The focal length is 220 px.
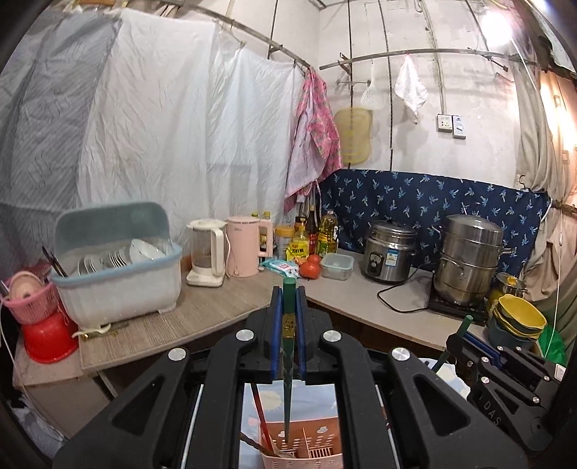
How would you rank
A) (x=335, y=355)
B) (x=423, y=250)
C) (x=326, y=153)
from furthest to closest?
(x=326, y=153)
(x=423, y=250)
(x=335, y=355)

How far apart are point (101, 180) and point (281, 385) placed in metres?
0.820

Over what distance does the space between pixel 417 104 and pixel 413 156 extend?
33.3 cm

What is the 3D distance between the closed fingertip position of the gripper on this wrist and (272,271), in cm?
85.1

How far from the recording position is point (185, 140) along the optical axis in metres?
0.732

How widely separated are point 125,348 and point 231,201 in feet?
2.583

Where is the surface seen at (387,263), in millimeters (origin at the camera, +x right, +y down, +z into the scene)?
(438, 129, 910)

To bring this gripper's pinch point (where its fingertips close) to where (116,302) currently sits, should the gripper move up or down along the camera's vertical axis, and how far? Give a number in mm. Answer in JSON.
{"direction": "down", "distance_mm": 142}

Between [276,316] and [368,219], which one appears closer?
[276,316]

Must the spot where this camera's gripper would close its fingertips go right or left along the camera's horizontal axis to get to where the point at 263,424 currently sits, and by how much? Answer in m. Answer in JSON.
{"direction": "left", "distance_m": 0.035}

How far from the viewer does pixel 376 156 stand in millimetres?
1250

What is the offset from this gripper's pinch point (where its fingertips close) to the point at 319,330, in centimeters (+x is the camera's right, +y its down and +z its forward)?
(1.3, 0.5, -4.5)

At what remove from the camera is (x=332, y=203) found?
1429mm

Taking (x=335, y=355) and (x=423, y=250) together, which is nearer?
(x=335, y=355)

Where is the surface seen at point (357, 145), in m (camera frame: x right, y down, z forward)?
(0.446, -0.574, 1.316)

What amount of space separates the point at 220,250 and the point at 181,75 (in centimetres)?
70.1

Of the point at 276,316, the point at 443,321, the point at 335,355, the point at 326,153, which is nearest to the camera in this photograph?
the point at 335,355

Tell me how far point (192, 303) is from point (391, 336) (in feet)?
2.307

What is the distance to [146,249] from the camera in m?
0.597

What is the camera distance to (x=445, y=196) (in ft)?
3.040

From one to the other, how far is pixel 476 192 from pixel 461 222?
0.406 m

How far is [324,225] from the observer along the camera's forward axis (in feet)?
3.797

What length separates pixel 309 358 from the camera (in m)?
0.071

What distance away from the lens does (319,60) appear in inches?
51.62

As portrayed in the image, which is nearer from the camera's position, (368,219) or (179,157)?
(179,157)

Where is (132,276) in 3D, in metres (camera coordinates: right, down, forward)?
(-0.395, 0.106, 0.454)

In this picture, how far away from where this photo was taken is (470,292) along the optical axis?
0.609 metres
